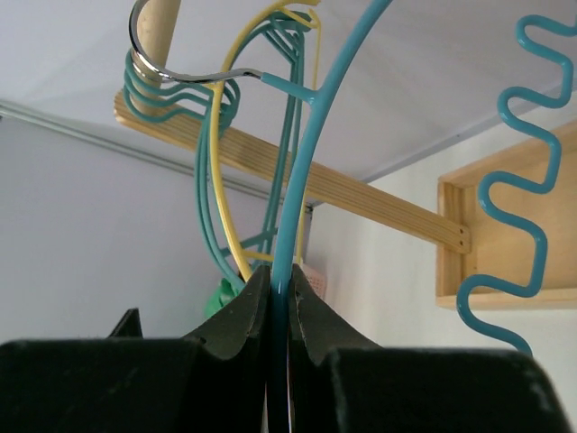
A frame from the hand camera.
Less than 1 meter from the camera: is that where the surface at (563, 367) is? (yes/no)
yes
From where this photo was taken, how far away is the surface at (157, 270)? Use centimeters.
about 102.1 centimeters
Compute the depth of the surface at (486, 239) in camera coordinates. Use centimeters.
about 57.8 centimeters
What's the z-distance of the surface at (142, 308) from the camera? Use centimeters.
about 98.7 centimeters
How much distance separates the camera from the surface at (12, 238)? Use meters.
about 0.881 meters
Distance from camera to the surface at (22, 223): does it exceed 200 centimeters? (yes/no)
no
